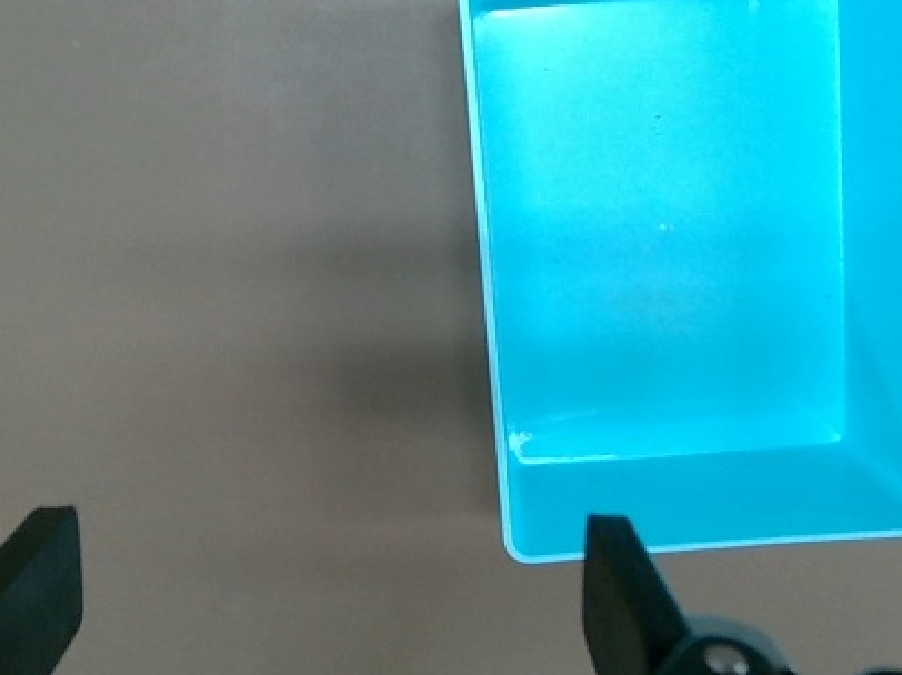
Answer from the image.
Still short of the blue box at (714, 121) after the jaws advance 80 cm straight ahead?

no

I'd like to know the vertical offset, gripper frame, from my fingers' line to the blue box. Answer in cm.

In the end effector frame, the vertical misalignment between the approach axis and the blue box is 8.0 cm up.

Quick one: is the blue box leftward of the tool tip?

no

